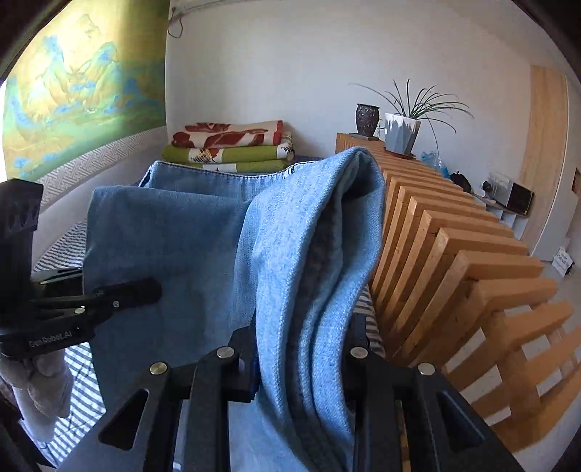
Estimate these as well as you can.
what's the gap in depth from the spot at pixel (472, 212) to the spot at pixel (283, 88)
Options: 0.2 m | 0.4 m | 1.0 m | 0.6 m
1.0 m
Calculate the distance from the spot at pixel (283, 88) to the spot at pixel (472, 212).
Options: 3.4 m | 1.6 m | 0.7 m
1.6 m
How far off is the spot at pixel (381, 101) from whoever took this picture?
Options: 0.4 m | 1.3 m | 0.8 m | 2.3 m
1.3 m
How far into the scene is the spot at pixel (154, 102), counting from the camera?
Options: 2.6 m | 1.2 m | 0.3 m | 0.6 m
1.2 m
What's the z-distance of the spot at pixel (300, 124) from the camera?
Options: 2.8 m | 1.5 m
1.5 m
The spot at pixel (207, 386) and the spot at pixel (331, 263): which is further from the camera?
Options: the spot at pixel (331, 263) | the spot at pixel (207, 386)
the spot at pixel (331, 263)
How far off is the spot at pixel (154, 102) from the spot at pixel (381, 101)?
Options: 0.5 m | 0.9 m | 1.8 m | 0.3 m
1.8 m
